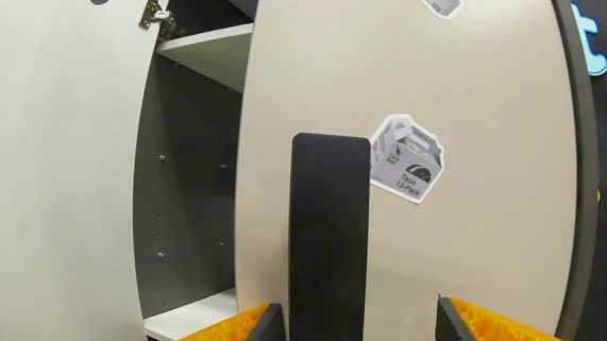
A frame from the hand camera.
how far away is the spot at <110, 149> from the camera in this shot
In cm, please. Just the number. 37.6
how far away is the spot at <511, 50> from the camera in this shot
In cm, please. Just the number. 20.2
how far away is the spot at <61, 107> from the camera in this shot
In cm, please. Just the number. 30.2
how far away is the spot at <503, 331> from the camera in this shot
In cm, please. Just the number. 9.7
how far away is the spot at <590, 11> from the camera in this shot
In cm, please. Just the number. 67.0
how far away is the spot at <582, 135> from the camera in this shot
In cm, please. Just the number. 19.4
